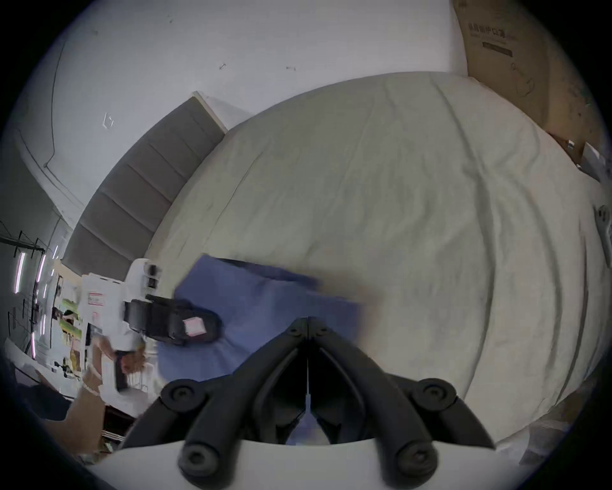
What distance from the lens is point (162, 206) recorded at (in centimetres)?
64.7

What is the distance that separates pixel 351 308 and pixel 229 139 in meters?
0.952

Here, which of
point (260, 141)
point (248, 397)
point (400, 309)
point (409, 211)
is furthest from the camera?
point (260, 141)

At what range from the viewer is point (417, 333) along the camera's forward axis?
0.441 feet

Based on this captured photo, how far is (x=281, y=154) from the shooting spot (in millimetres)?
402

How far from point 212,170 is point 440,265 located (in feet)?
2.409

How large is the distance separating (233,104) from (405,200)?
1173 millimetres

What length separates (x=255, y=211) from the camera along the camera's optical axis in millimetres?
323

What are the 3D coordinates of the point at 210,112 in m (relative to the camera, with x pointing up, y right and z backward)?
(0.845, -0.609, -0.840)

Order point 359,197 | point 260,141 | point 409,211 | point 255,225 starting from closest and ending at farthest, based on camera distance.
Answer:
1. point 409,211
2. point 359,197
3. point 255,225
4. point 260,141

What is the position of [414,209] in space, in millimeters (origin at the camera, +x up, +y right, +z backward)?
(44, 134, -195)

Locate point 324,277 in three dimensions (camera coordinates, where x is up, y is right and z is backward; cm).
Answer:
(-3.7, 2.0, -20.4)

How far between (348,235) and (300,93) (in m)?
0.981

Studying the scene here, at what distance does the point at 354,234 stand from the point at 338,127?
0.314m

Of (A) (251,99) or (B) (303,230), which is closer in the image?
(B) (303,230)

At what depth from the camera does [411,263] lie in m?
0.169

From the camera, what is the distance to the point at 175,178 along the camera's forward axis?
699 mm

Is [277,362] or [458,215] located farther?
[458,215]

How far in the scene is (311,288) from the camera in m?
0.201

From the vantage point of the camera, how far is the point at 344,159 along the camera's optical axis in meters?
0.298

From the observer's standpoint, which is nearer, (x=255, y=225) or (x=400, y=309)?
(x=400, y=309)

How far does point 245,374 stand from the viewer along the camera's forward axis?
5.1 cm

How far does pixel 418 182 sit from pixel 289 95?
3.154ft
